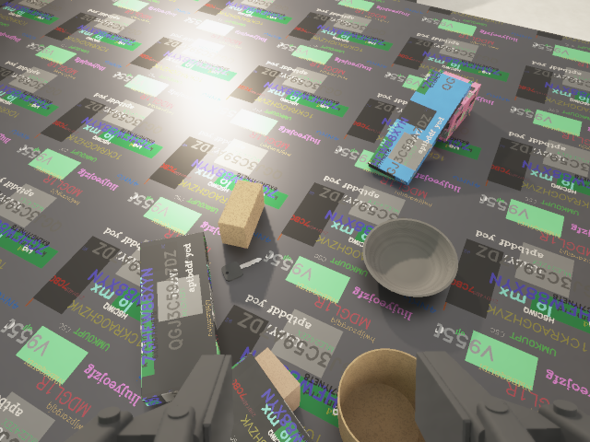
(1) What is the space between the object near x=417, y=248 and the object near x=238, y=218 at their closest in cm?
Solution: 14
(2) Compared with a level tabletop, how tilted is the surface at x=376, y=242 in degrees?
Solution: 47
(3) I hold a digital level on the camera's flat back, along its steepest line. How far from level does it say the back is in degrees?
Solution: 38
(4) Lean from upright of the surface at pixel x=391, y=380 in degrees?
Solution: 6
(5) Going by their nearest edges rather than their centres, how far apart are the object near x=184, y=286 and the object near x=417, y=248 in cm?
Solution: 18
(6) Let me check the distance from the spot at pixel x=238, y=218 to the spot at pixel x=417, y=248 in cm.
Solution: 23
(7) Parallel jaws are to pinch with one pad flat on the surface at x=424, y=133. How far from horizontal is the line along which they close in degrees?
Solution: 67
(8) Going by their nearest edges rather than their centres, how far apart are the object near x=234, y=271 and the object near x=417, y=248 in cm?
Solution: 13
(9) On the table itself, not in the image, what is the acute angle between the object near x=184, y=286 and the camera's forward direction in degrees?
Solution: 12
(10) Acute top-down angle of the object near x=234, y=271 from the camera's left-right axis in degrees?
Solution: 27
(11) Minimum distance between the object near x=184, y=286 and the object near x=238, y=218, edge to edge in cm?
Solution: 2
